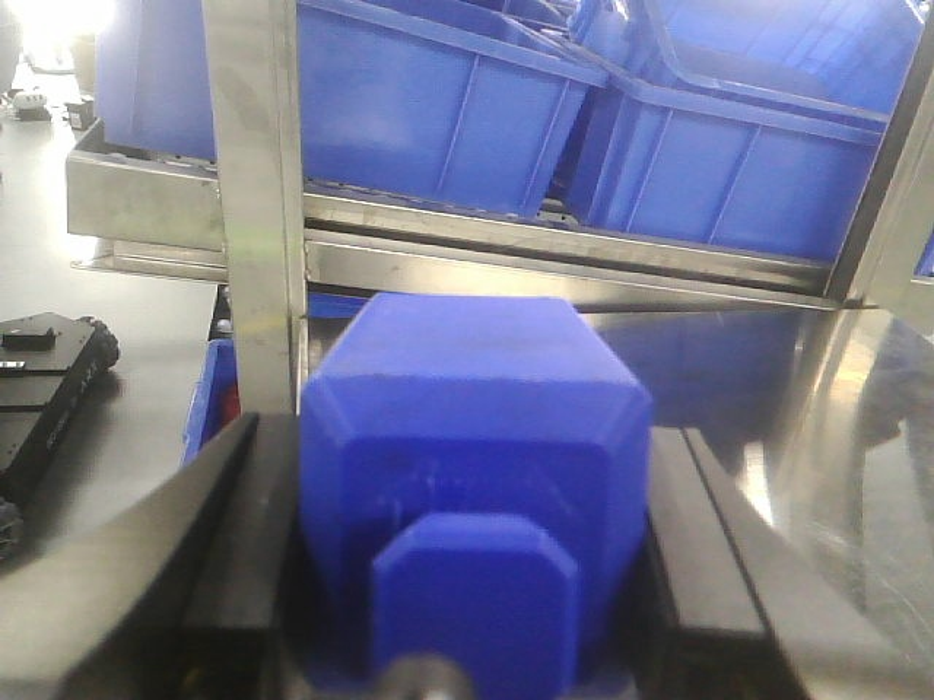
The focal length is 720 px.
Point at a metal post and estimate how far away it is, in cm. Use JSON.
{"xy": [251, 32], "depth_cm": 51.3}
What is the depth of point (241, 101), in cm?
54.2
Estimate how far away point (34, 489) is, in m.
1.45
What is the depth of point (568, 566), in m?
0.07
